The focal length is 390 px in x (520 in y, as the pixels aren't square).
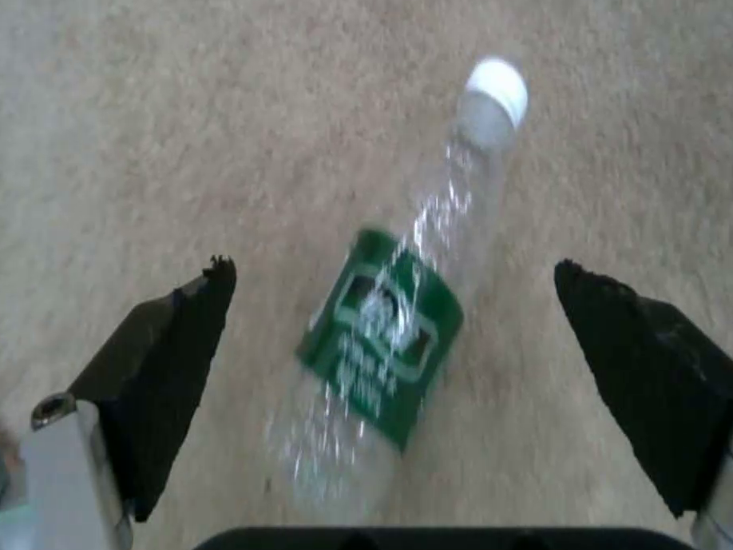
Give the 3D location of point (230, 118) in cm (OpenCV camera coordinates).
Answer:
(-8.6, -7.4, 24.6)

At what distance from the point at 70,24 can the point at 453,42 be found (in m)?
0.258

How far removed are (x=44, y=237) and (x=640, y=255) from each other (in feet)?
1.166

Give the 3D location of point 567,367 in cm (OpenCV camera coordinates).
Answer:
(11.0, 3.8, 21.4)

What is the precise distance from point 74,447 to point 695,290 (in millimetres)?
281

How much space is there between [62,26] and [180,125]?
0.345ft

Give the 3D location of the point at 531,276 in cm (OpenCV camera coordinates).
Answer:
(9.4, 0.1, 22.4)

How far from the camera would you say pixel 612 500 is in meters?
0.202

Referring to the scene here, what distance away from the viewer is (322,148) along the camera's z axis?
0.241 m

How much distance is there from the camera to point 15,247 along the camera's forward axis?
9.29 inches

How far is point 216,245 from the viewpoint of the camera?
231mm

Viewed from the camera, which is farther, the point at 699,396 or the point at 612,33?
the point at 612,33

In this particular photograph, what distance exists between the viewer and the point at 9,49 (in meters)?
0.261

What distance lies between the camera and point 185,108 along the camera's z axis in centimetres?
24.8

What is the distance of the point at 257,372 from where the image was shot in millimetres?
218

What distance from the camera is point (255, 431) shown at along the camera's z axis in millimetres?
213

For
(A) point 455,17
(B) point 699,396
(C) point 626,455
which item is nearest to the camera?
(B) point 699,396

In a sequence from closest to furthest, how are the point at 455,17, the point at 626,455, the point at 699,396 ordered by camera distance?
the point at 699,396 < the point at 626,455 < the point at 455,17

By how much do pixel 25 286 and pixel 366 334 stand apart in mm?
218

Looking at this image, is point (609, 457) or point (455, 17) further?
point (455, 17)

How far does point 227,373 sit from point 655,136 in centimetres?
27.5

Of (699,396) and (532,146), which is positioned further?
(532,146)

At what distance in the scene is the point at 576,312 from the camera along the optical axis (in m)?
0.114
